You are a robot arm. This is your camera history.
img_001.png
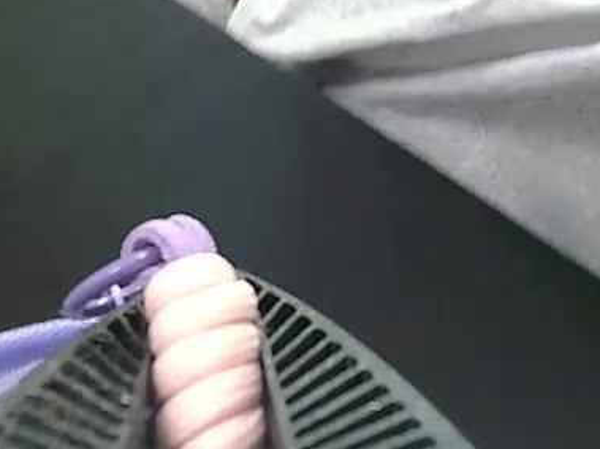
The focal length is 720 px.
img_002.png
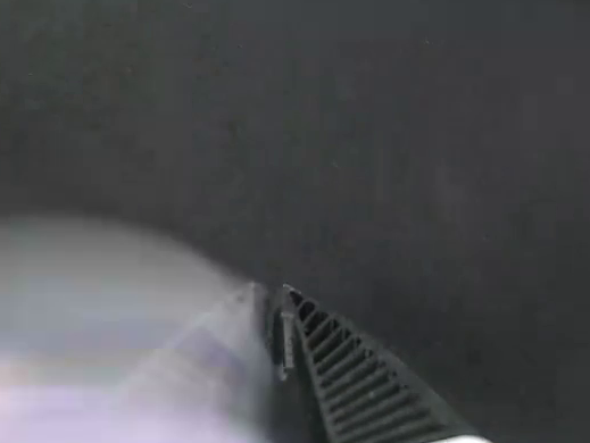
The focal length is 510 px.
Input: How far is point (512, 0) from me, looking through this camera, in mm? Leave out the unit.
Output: 199
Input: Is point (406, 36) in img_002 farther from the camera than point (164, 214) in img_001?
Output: No
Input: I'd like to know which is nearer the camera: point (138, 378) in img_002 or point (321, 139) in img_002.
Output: point (138, 378) in img_002
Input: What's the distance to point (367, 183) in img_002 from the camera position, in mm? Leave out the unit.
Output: 174
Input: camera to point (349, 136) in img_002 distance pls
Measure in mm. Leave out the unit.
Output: 177
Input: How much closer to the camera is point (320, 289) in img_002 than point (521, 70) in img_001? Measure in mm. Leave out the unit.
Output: 306
